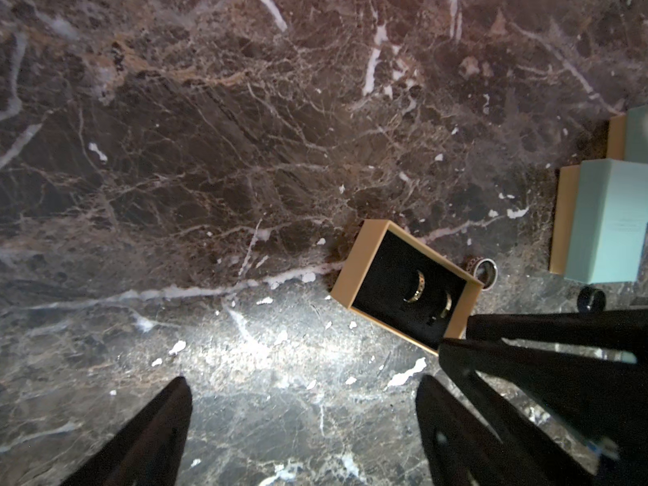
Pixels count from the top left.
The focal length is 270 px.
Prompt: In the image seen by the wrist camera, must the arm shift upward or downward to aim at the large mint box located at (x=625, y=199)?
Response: Up.

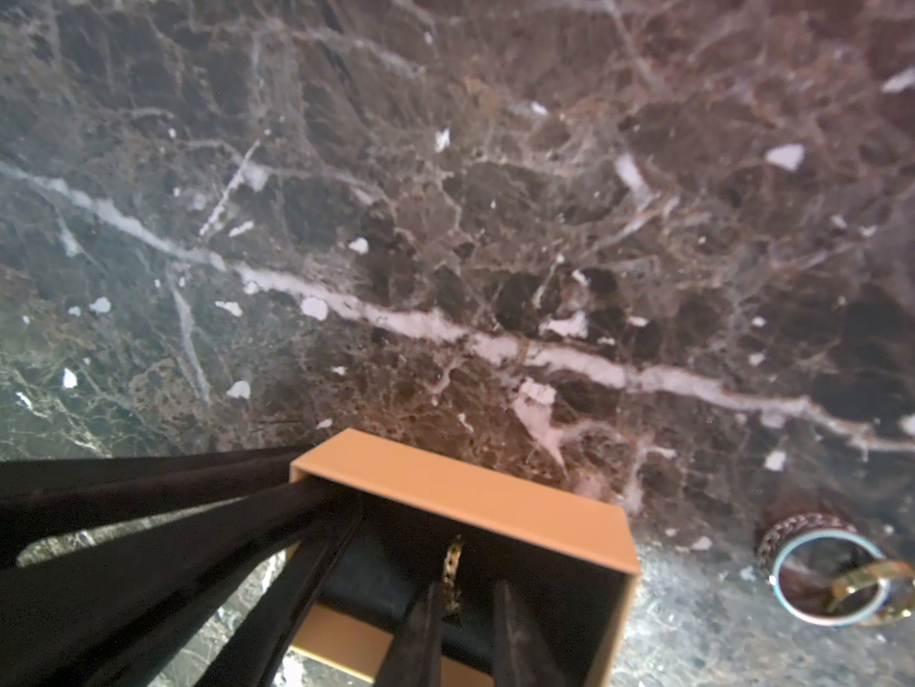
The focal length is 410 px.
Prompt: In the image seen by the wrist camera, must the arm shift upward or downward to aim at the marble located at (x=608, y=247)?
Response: Up.

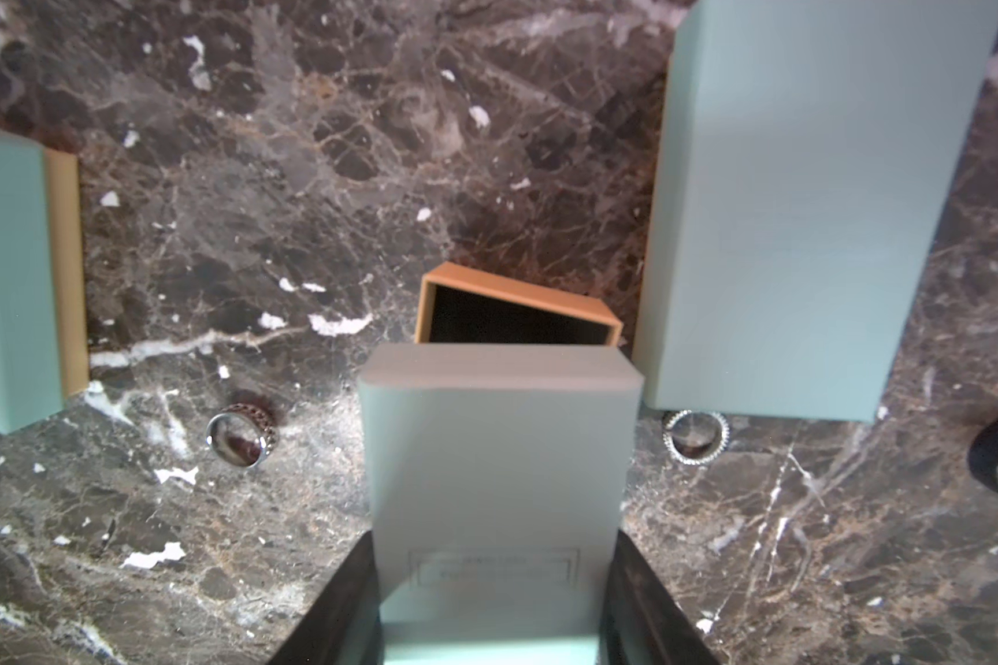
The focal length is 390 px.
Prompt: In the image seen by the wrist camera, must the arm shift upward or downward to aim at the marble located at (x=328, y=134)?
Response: Up.

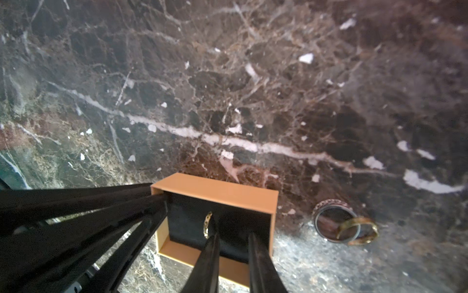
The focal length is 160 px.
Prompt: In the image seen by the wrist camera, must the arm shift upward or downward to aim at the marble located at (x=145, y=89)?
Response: Up.

